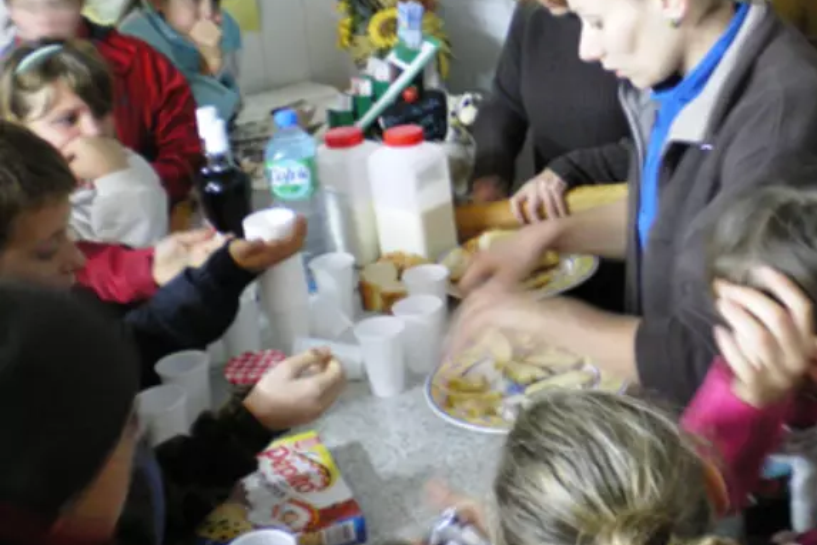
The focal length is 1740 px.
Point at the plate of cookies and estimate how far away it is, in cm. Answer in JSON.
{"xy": [506, 381], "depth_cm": 245.2}
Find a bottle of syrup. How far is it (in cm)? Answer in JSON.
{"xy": [221, 181], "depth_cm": 277.3}
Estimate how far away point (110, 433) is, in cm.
175.1
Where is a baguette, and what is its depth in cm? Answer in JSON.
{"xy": [508, 220], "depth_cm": 295.9}
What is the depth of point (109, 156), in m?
2.73
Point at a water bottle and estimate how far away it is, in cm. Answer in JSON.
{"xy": [297, 176], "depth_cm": 273.3}
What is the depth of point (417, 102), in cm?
352.3
